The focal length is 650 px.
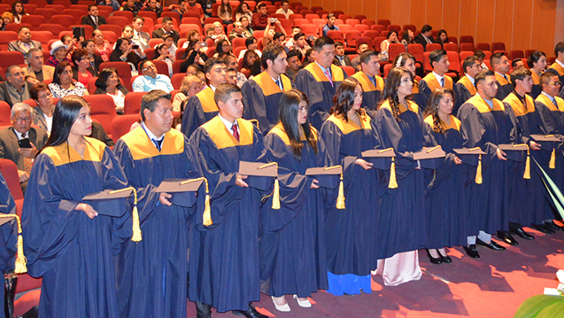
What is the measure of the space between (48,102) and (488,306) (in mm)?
3984

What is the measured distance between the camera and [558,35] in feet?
44.4

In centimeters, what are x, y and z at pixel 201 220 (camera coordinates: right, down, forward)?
(-51, 39, 426)

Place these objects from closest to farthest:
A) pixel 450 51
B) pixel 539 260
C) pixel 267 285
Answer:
pixel 267 285, pixel 539 260, pixel 450 51

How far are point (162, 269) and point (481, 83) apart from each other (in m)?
3.34

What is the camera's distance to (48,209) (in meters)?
3.60

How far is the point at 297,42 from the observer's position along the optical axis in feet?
33.3

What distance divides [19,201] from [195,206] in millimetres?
1132

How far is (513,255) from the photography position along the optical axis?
5854 millimetres

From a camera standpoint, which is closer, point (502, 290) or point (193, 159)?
point (193, 159)

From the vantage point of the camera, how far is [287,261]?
4575 millimetres

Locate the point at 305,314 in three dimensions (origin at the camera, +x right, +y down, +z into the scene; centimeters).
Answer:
(16, 109, 464)

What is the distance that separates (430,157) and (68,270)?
8.81ft

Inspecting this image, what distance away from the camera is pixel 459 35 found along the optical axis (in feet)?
53.7

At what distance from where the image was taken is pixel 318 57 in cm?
631

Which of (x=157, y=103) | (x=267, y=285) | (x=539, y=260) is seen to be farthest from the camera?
(x=539, y=260)

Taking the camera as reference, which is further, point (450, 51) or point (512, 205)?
point (450, 51)

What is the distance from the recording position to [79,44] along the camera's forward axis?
9637 mm

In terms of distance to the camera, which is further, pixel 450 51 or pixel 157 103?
pixel 450 51

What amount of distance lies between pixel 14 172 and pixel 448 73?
23.9 ft

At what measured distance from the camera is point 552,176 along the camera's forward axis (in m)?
6.32

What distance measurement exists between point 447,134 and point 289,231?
6.07 feet

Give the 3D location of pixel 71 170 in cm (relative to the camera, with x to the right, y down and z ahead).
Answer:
(-115, 6, 366)
